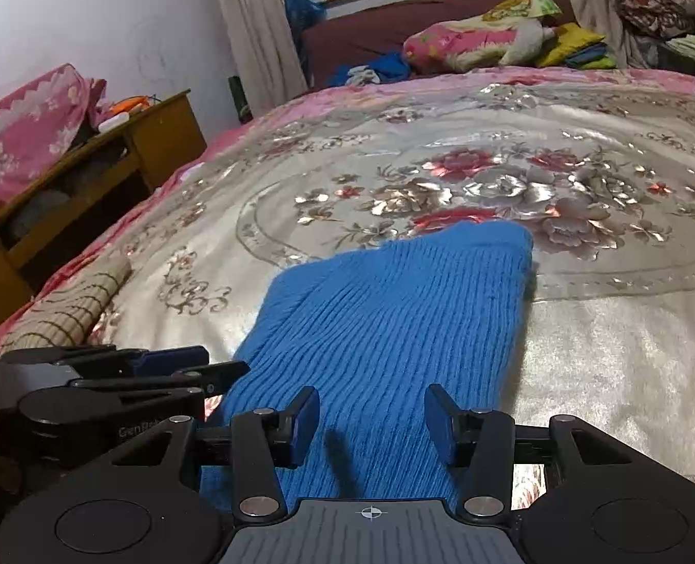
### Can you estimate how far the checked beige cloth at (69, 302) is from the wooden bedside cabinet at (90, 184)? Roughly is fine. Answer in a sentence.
My estimate is 889 mm.

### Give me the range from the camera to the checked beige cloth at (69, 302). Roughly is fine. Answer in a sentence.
It's about 460 mm away.

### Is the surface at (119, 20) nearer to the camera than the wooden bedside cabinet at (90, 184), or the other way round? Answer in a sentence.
It's the wooden bedside cabinet at (90, 184).

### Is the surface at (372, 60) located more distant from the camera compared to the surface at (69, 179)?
Yes

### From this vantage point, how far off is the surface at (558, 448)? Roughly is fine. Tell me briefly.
Around 68 mm.

